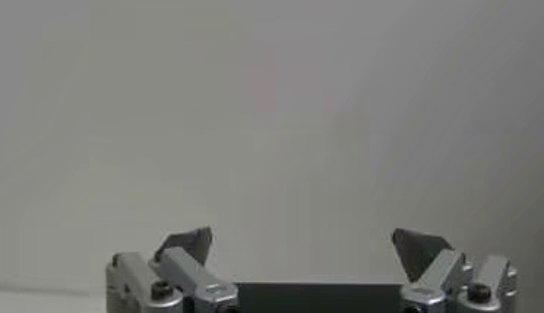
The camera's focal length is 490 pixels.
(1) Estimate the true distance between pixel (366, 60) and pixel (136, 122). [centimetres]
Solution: About 30.5 cm apart.
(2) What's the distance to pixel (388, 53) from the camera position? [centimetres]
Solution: Maybe 59.5 cm.
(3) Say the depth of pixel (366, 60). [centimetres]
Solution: 59.9 cm, roughly.
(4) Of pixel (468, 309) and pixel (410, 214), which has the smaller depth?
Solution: pixel (468, 309)
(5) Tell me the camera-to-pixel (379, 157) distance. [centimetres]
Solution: About 61.9 cm.
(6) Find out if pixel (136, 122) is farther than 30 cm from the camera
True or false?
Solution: True
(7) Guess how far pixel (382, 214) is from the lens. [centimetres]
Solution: Depth: 63.2 cm.
